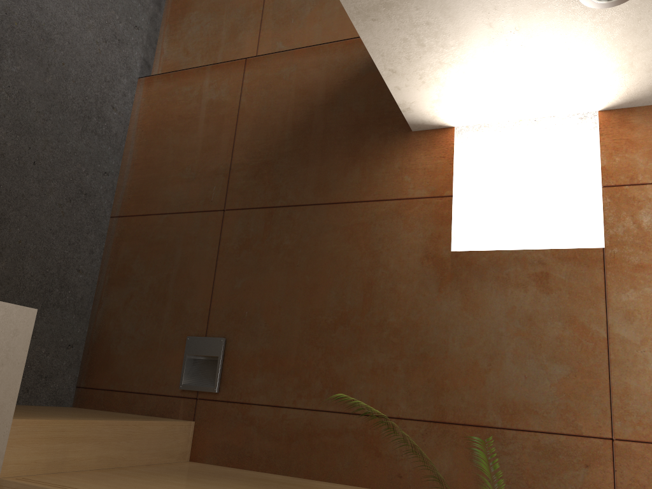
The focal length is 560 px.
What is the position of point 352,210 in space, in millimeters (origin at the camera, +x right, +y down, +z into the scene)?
(126, -163, 2701)

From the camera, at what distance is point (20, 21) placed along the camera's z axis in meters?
2.81

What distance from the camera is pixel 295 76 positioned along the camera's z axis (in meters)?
3.08

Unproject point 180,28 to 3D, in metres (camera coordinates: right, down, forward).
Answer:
(-0.95, -1.42, 3.70)

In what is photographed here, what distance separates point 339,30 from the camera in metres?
3.17

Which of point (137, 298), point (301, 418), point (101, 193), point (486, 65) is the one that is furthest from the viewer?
point (101, 193)

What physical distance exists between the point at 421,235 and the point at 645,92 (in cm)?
104

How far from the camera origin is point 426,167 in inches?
103

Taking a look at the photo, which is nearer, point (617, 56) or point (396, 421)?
point (617, 56)

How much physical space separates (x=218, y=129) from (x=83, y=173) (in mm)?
786

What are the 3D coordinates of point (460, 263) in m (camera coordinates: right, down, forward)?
(0.58, 0.08, 2.42)

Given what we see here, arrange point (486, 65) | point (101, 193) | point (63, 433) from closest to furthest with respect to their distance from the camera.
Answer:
1. point (63, 433)
2. point (486, 65)
3. point (101, 193)

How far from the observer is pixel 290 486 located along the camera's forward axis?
2180 millimetres

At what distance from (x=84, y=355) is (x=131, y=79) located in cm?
169

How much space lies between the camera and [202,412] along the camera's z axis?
2709 millimetres

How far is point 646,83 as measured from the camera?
7.09 ft

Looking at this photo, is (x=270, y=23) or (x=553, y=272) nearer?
(x=553, y=272)

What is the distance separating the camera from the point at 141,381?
114 inches

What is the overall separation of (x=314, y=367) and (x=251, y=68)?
5.70ft

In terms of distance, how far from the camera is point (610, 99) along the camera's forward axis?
2289 mm

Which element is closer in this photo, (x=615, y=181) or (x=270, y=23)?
(x=615, y=181)

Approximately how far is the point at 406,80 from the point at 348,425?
1.46 meters

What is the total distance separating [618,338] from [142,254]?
237cm
